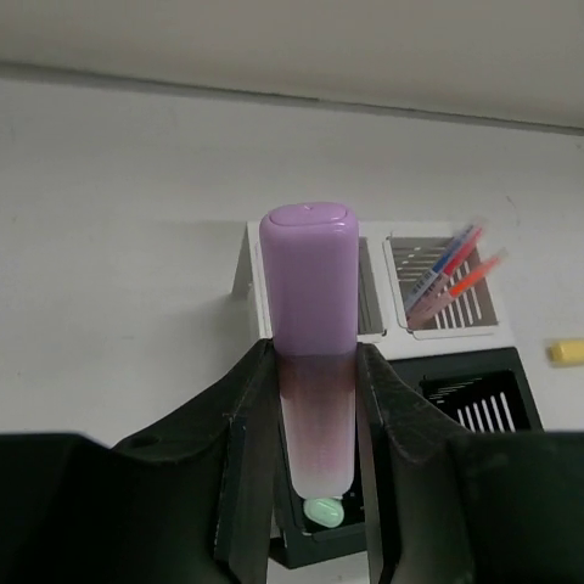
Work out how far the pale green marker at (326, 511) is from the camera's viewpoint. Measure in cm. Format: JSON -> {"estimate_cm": 26.3}
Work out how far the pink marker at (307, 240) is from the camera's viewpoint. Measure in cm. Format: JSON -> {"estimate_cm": 10.8}
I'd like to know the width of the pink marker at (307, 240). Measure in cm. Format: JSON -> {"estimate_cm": 2.1}
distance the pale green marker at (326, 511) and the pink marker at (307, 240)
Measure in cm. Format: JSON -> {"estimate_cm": 20.3}
